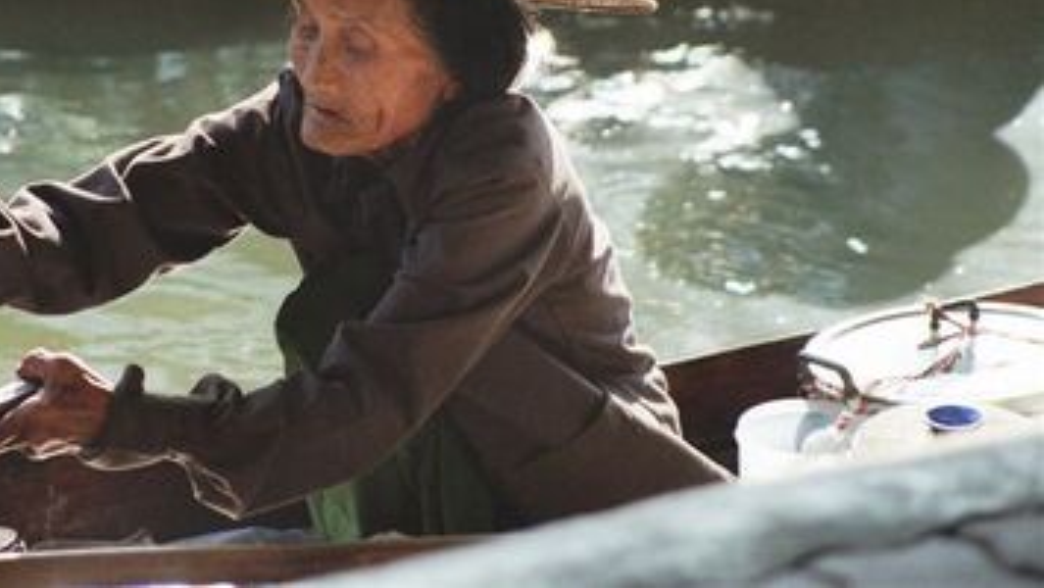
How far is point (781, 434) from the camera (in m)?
4.710
